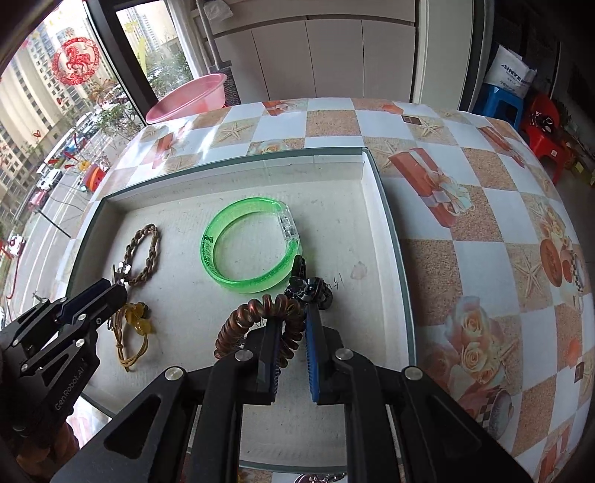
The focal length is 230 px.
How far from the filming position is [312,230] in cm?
16.9

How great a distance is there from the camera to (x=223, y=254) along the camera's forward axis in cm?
17.0

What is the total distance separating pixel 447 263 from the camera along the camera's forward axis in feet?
0.468

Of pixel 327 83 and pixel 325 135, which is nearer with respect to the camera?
pixel 325 135

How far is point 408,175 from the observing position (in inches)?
7.31

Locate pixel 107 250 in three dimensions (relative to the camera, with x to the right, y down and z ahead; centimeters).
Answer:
(-21.1, -0.3, 20.0)

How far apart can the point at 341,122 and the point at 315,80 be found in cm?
116.8

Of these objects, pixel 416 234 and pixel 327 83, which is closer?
pixel 416 234

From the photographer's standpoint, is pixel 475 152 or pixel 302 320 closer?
pixel 302 320

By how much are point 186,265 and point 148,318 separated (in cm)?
5.6

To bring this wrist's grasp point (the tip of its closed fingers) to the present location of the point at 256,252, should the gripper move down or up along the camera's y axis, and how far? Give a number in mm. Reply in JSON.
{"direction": "up", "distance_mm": 37}

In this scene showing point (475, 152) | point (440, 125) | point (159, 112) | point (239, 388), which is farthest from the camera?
point (159, 112)

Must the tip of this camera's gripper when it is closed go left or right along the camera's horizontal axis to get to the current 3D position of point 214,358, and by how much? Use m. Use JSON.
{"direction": "left", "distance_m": 0.052}

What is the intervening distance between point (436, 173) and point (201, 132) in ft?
1.008

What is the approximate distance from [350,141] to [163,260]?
22.0 centimetres

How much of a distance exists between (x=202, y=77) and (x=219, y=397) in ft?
3.969

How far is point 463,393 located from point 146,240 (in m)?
0.294

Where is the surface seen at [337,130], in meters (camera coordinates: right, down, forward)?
(0.053, -0.140, 0.231)

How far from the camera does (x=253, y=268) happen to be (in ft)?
0.528

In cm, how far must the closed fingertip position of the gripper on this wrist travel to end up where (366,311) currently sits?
4.7

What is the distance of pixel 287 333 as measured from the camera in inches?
4.41

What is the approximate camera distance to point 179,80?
95.3 cm

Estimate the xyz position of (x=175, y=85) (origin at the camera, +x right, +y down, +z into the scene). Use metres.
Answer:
(-0.679, -0.985, 0.934)

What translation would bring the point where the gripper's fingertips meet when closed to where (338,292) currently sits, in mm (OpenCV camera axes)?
(29, -11, 15)

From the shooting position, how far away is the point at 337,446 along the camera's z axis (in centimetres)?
9.9

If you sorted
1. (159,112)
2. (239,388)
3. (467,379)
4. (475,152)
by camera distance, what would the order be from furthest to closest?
(159,112)
(475,152)
(467,379)
(239,388)

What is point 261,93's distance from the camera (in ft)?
3.782
